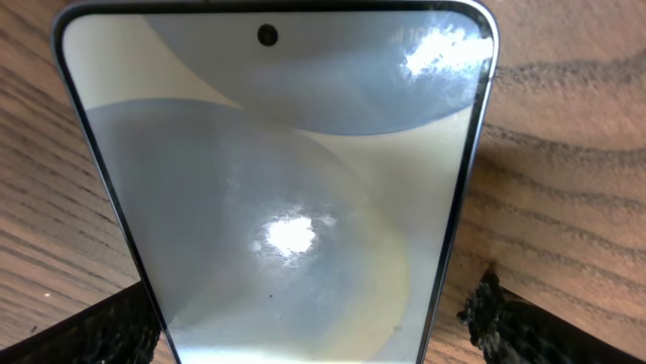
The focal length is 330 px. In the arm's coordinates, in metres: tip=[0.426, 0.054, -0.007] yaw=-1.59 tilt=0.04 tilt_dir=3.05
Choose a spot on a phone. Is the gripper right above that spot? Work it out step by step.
Phone: at (281, 116)
Spot straight below the gripper: (320, 298)
Offset right in the picture ≈ -0.008 m
Offset up in the picture ≈ 0.056 m
Picture right, in the arm's axes = (cos(yaw), sin(yaw)) = (cos(-1.59), sin(-1.59)) = (-0.019, -1.000)
Picture up, in the arm's axes = (-sin(yaw), cos(yaw)) = (1.000, -0.019)
Move = offset right × picture right + offset up × picture up = -0.008 × (-0.019, -1.000) + 0.056 × (1.000, -0.019) = (0.056, 0.007) m
Target = tip + move = (0.426, 0.054) + (0.056, 0.007) = (0.482, 0.061) m
Length of the move = √(0.056² + 0.007²) = 0.056 m
Lined up (within 0.02 m)? 0.056 ≥ 0.02, so no
